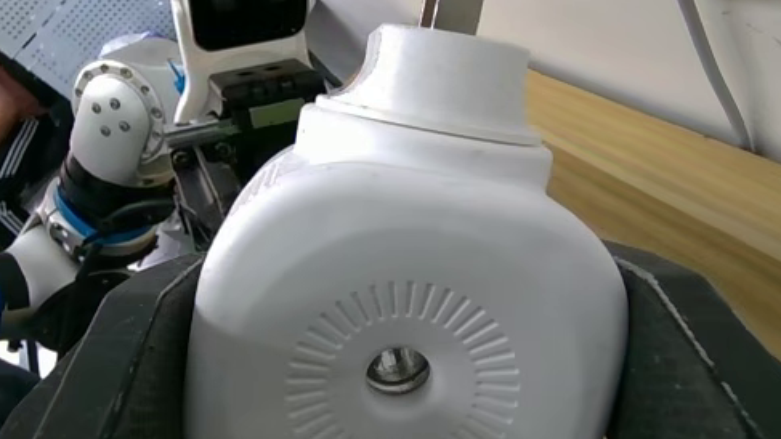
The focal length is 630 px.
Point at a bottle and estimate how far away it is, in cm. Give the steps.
Pixel: (411, 321)
Endpoints: (202, 270), (625, 336)
Apparent size = sqrt((625 - 202)**2 + (336 - 270)**2) = 428 px
True size ~ 5.5 cm
Distance from the camera = focal length * true size / apparent size = 630 * 5.5 / 428 = 8.1 cm
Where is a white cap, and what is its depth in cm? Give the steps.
Pixel: (425, 77)
Endpoints: (427, 128), (445, 32)
Apparent size = sqrt((445 - 427)**2 + (128 - 32)**2) = 98 px
True size ~ 1.3 cm
Distance from the camera = focal length * true size / apparent size = 630 * 1.3 / 98 = 8.4 cm
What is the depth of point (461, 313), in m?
0.078
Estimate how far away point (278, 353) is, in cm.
7.8
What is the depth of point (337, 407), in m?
0.081
